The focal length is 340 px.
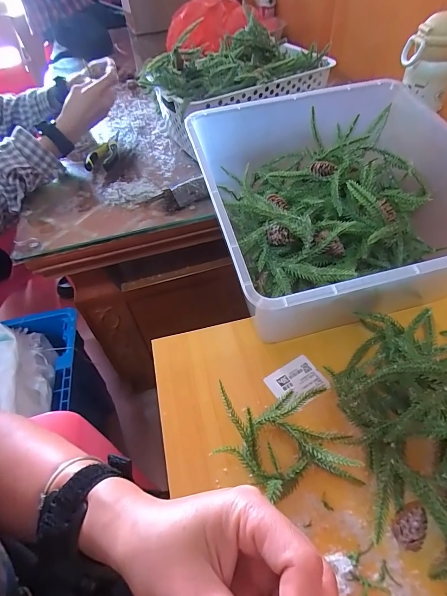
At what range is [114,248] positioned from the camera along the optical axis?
542 millimetres

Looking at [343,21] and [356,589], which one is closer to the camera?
[356,589]

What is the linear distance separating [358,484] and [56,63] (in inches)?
58.28

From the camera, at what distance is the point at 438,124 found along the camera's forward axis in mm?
410

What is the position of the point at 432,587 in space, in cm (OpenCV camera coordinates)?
(16.1, 22.2, 26.1)

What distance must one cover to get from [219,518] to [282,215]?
0.938 feet

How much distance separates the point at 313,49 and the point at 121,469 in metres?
0.76

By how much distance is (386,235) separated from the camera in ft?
1.20

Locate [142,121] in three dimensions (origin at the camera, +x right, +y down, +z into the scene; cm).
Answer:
(-19.5, -42.2, 81.5)

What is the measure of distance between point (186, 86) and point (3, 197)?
38.0 centimetres

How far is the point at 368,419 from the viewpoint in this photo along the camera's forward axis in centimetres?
30.9

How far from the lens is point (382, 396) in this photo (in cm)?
35.5

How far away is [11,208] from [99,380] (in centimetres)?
52.4

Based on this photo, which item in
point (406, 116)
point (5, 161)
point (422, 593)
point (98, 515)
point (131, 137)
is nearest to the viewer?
point (98, 515)

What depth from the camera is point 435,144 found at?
1.359ft

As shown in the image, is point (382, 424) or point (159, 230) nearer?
point (382, 424)

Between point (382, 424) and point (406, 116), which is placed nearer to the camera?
point (382, 424)

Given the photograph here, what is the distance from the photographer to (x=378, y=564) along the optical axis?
27.2 cm

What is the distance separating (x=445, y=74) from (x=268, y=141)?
0.32 metres

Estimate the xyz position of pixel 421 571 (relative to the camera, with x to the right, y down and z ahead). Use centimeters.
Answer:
(15.6, 21.5, 26.8)

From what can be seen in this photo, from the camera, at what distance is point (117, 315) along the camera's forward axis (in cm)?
68.6

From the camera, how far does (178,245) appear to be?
0.58 metres

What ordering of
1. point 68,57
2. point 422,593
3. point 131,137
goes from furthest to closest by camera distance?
point 68,57 → point 131,137 → point 422,593
